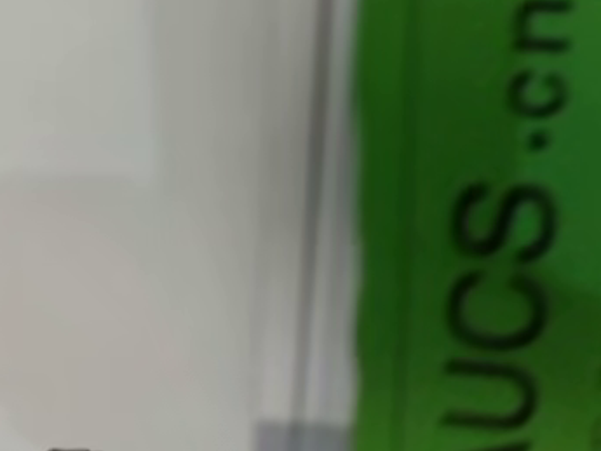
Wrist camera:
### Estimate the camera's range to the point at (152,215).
About 0.182 m

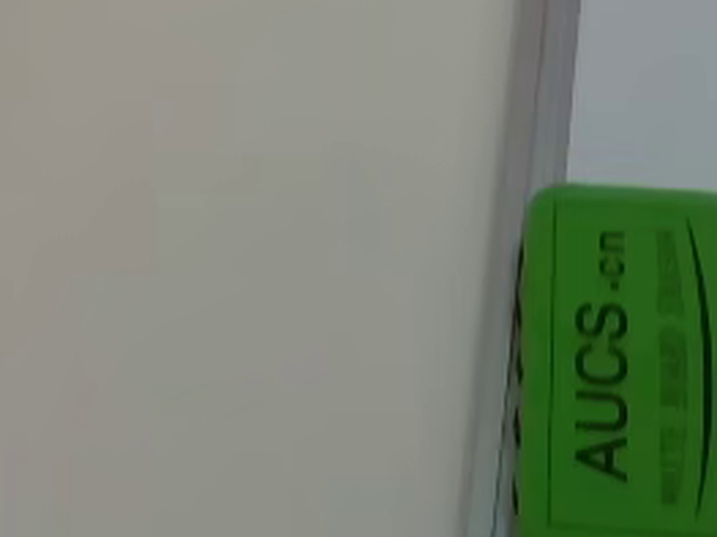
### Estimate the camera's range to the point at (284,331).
About 0.426 m

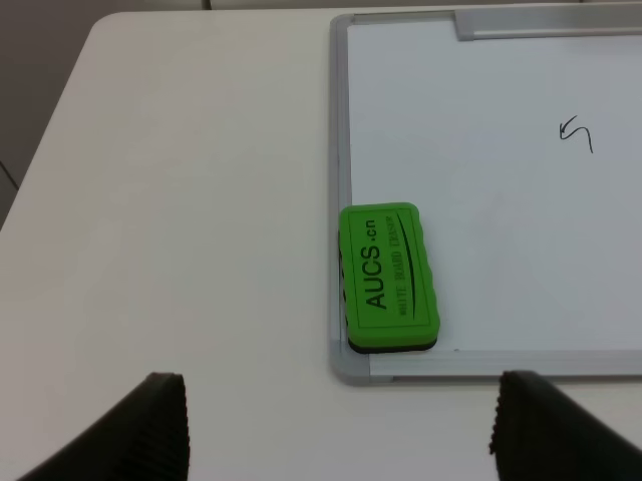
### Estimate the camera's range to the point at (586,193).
About 0.455 m

